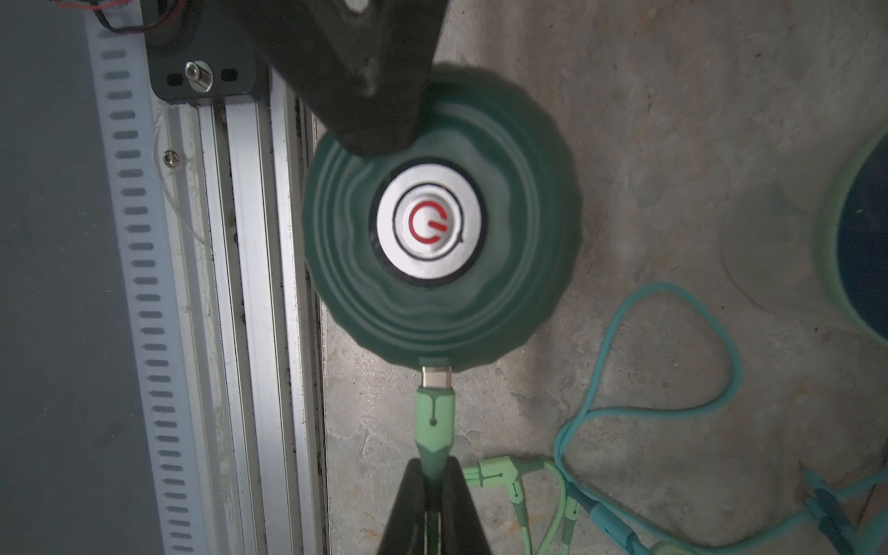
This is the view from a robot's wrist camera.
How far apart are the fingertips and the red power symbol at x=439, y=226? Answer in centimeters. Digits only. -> 6.9
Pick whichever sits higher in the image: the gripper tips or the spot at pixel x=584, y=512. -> the gripper tips
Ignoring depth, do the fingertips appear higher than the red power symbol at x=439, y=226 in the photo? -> no
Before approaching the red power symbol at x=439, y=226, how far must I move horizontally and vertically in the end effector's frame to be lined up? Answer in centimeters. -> right: 0.1 / up: 6.8
